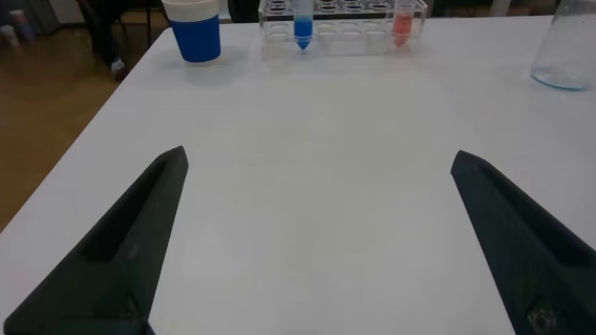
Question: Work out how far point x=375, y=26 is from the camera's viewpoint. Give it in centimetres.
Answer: About 61.1 cm

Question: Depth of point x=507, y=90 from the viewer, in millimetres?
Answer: About 439 mm

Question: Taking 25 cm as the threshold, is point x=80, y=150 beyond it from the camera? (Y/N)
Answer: Y

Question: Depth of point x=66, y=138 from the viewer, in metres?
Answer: About 1.589 m

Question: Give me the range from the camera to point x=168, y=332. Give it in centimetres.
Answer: About 21.7 cm

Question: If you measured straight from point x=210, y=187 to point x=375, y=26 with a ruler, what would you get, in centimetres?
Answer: About 45.6 cm

